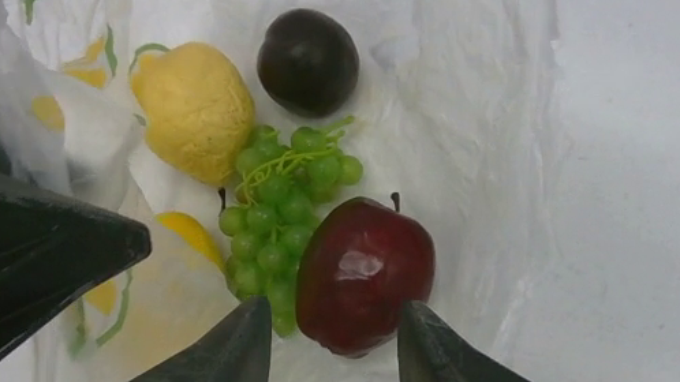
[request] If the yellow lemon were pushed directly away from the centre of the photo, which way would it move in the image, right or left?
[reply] Left.
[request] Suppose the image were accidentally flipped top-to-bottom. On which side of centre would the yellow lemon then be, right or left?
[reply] Left.
